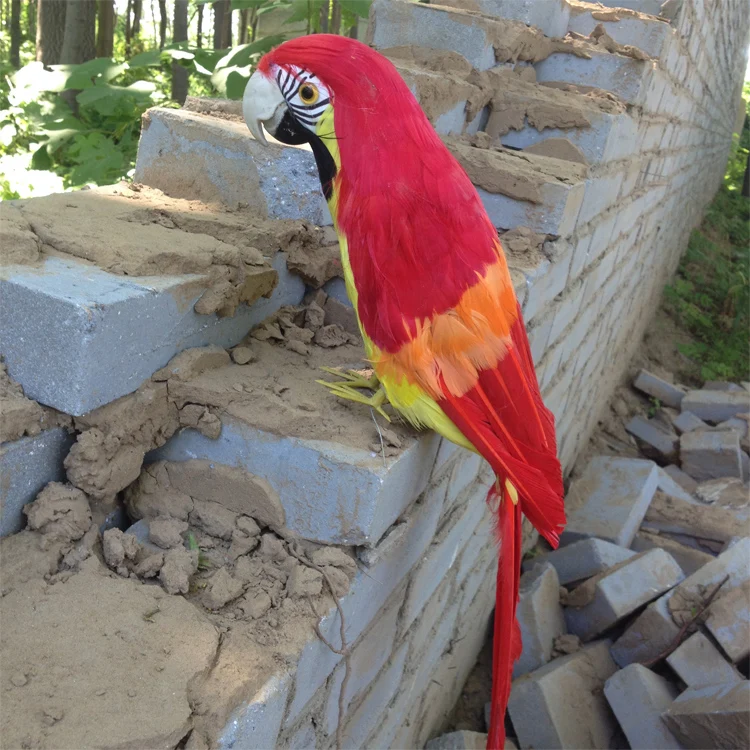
How far away from the viewer does the gray concrete block located at x=318, y=477 sit? I need it in mm. A rough figure will do. Use a full sentence. -> In camera coordinates, the gray concrete block located at x=318, y=477 has a depth of 683 mm.
